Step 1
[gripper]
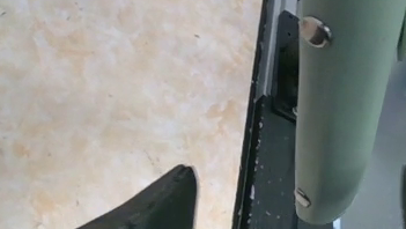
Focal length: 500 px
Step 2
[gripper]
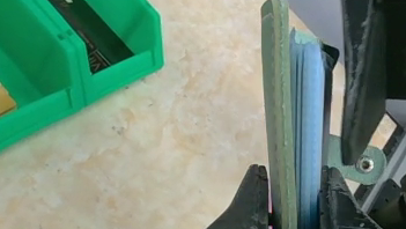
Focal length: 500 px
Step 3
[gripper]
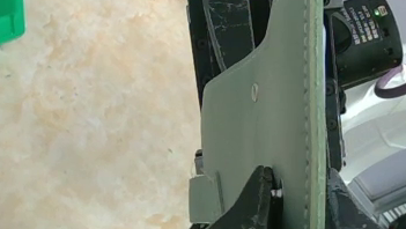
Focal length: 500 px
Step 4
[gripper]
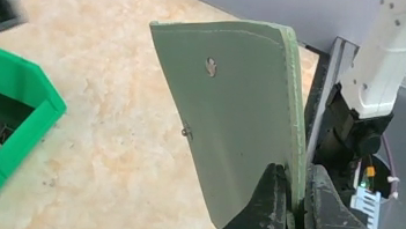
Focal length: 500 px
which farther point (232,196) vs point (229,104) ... point (232,196)
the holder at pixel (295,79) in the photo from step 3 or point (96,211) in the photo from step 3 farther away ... point (96,211) in the photo from step 3
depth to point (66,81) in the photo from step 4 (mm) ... 730
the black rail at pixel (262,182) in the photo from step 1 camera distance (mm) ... 559
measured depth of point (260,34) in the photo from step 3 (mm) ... 238
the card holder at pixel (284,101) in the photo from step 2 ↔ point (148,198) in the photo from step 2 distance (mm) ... 456
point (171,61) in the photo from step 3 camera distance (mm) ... 785
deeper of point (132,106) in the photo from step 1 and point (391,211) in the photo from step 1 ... point (391,211) in the photo from step 1
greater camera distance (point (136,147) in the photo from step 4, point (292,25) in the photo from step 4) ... point (292,25) in the photo from step 4
